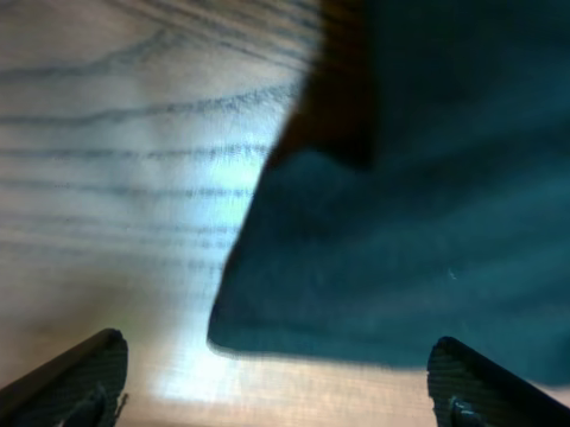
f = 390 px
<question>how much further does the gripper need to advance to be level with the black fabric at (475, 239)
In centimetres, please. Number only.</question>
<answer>3.6</answer>
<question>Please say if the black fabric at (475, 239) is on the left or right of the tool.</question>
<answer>right</answer>
